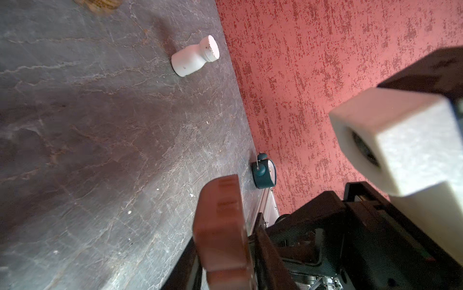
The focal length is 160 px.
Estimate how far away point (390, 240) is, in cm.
8.6
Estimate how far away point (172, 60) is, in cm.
26.1
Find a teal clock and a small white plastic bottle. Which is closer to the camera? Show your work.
Teal clock: pixel (264, 171), depth: about 48.6 cm
Small white plastic bottle: pixel (188, 59), depth: about 25.1 cm
Depths: 25.1 < 48.6
Closer to the camera: small white plastic bottle
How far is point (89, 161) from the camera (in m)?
0.139
